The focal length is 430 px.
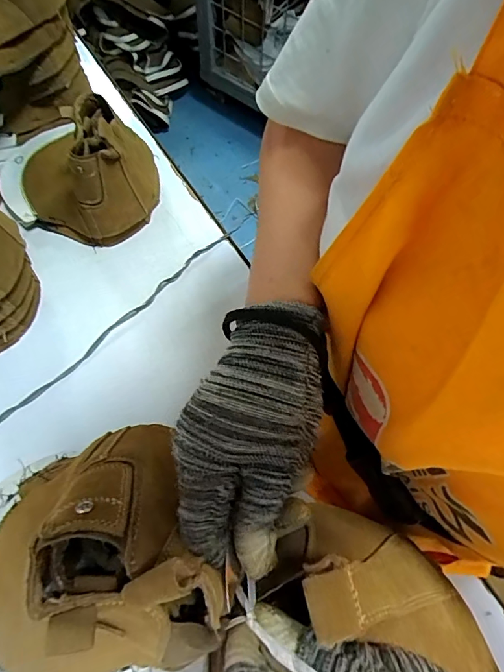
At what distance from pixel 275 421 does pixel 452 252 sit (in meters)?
0.111

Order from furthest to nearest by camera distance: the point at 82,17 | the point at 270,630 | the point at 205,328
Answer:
1. the point at 82,17
2. the point at 205,328
3. the point at 270,630

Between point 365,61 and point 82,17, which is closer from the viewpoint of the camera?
point 365,61

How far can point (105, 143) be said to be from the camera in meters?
0.510

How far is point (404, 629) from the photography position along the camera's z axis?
0.730 ft

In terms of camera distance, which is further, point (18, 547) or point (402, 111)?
point (18, 547)

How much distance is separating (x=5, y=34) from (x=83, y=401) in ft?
1.662

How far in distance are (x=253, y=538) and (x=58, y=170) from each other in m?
0.598

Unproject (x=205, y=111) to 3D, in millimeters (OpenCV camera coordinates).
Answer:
(-205, -997, 1876)

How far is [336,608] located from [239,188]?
1.683m

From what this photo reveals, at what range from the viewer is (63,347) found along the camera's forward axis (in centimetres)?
56.5

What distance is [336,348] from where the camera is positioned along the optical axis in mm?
259

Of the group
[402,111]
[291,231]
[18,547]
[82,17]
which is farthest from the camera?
[82,17]

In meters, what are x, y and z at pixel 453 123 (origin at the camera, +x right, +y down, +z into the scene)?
(0.074, -0.079, 0.157)

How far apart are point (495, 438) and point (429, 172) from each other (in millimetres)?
112

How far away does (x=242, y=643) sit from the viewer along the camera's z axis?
20.6 centimetres

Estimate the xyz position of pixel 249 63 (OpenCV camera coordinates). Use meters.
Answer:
(-0.010, -1.003, 1.549)

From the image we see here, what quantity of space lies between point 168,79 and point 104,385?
1.728 m

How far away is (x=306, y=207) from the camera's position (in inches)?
10.71

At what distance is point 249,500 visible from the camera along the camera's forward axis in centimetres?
21.7

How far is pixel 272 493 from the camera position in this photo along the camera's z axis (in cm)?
21.5

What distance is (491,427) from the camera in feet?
0.583

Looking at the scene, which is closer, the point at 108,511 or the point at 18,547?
the point at 108,511
